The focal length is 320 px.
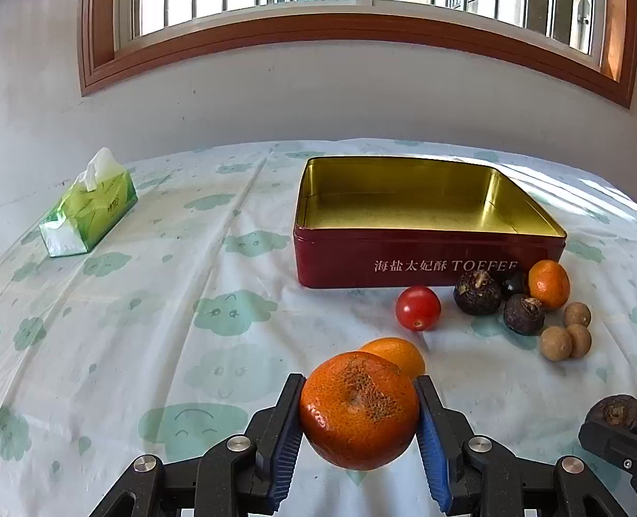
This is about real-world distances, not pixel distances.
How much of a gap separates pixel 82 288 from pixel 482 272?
0.37 meters

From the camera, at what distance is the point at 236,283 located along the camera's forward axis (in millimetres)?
258

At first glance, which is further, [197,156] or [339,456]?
[197,156]

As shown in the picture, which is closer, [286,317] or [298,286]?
[286,317]

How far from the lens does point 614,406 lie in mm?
102

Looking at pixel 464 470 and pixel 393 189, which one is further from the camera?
pixel 393 189

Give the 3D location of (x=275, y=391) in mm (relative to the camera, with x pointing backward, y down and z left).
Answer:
(-175, 76, 27)

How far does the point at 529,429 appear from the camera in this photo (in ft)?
0.44

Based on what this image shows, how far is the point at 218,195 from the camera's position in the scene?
16.33 inches

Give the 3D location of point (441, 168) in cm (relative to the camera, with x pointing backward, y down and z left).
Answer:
(-36.7, -11.6, -14.8)

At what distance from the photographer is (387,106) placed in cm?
66.7

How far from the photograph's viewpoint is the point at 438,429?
2.98 inches

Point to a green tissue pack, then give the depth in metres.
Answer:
(91, 207), 0.332 metres

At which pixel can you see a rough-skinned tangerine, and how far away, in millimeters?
[358, 409], 86 millimeters

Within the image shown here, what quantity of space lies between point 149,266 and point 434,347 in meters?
0.27

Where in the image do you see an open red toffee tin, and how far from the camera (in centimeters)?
[408, 258], 23.0 centimeters

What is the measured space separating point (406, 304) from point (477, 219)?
0.20 metres

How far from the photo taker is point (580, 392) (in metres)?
0.15

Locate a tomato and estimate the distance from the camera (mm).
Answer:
(417, 307), 196 mm

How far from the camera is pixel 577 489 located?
0.134ft
